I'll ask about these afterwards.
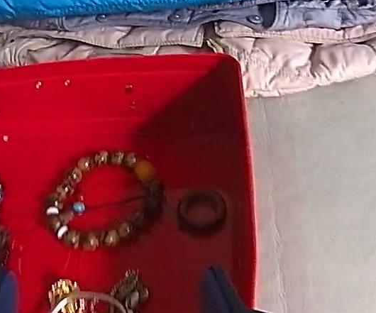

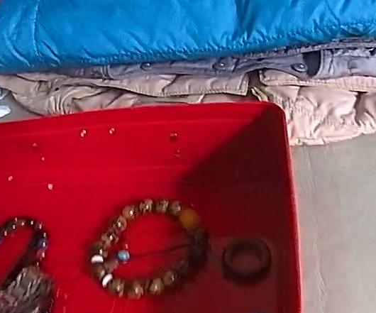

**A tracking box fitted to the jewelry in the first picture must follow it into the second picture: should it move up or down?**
down

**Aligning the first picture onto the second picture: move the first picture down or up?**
down

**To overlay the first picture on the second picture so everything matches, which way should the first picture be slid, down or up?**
down

